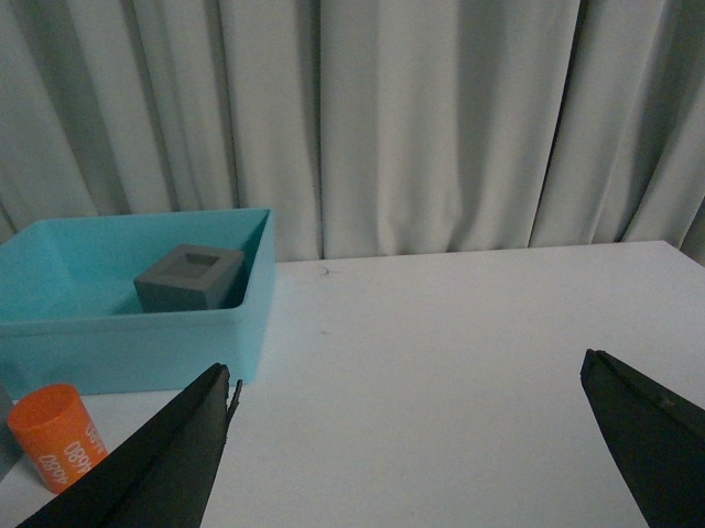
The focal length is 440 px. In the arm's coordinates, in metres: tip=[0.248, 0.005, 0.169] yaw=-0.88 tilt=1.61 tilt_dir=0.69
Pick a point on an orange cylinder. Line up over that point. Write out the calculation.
Orange cylinder: at (55, 435)
Spot straight below the gripper: below the image
Error right in the image ≈ -0.242 m
Error up in the image ≈ 0.156 m
Image right, in the arm's axes = (cos(yaw), sin(yaw)) = (cos(-0.88), sin(-0.88)) = (0.637, -0.771)
Image up, in the arm's axes = (-sin(yaw), cos(yaw)) = (0.771, 0.637)
Move = error right * image right + error up * image up = -0.242 * (0.637, -0.771) + 0.156 * (0.771, 0.637) = (-0.034, 0.286) m
Target = tip + move = (0.248, 0.005) + (-0.034, 0.286) = (0.214, 0.291) m
Length of the move = sqrt((-0.034)^2 + 0.286^2) = 0.288 m
Already lined up (within 0.02 m)? 0.288 >= 0.02, so no
